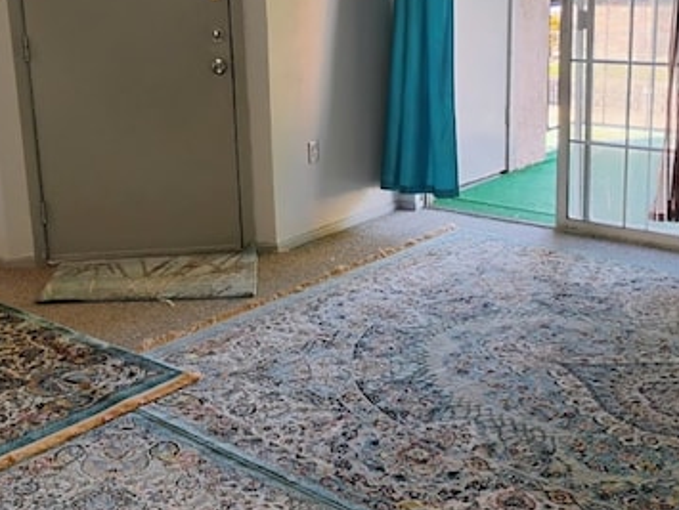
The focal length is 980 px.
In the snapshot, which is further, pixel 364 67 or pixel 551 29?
pixel 551 29

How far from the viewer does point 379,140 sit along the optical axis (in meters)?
5.12

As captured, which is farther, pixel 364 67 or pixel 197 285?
pixel 364 67

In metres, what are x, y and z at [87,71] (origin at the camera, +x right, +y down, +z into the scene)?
(-1.14, -0.82, 4.30)

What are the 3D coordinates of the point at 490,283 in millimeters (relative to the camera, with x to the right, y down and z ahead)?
(618, 115, 4126)

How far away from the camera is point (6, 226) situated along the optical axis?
4436mm

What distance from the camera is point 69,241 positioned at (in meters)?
4.51

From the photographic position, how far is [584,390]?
315 centimetres

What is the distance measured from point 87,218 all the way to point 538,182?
2.64 meters

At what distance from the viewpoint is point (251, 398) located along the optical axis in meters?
3.12

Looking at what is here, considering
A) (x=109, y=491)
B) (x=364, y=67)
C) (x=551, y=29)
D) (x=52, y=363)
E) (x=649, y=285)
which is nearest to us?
(x=109, y=491)

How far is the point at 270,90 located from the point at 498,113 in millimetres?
1798

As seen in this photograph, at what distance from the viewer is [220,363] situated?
133 inches

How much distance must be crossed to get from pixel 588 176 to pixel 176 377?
2375mm

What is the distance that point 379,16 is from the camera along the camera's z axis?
496 centimetres

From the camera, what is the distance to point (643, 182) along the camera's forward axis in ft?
14.9

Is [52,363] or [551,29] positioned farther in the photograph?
[551,29]

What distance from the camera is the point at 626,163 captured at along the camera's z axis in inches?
180

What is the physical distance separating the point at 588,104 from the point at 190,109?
1.83 meters

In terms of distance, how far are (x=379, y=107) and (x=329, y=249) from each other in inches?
34.8

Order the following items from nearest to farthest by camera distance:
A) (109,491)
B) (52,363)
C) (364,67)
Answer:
(109,491) → (52,363) → (364,67)

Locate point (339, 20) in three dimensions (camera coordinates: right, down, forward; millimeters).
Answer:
(1, -1144, 4718)

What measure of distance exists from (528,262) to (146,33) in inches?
77.6
